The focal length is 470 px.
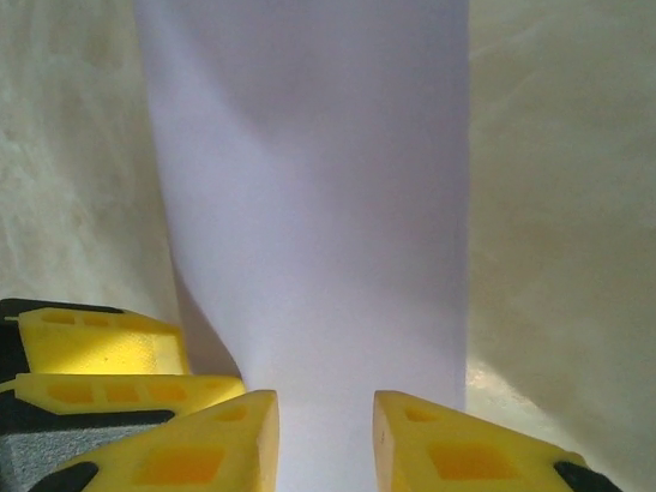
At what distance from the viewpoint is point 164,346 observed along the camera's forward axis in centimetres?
16.9

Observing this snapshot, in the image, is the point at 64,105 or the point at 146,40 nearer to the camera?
the point at 146,40

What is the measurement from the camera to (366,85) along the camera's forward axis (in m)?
0.106

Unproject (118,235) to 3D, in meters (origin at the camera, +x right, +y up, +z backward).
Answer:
(-0.092, 0.005, -0.206)

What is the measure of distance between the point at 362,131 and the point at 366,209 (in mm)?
18

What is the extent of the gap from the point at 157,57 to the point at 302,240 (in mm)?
85

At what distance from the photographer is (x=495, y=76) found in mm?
87

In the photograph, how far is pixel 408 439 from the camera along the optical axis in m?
0.071

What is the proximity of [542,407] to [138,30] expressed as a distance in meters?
0.167

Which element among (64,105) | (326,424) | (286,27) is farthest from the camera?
(64,105)

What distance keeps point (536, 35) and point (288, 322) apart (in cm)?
9.8

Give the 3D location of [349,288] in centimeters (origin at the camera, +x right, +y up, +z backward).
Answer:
(0.6, -1.1, -12.3)

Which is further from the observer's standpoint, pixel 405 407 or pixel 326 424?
pixel 326 424

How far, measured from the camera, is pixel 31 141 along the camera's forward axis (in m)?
0.253

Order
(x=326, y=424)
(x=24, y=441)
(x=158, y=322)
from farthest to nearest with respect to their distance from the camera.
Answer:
(x=158, y=322)
(x=326, y=424)
(x=24, y=441)

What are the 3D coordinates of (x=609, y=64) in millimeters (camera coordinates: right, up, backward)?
(45, 29, -75)

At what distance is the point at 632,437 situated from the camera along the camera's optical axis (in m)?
0.086

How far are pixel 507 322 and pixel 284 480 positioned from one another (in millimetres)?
105

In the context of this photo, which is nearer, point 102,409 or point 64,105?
point 102,409

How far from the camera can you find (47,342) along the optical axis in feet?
0.486

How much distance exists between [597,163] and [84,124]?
0.664ft

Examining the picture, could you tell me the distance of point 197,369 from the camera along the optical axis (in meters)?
0.182

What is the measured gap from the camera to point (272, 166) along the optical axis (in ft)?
0.432
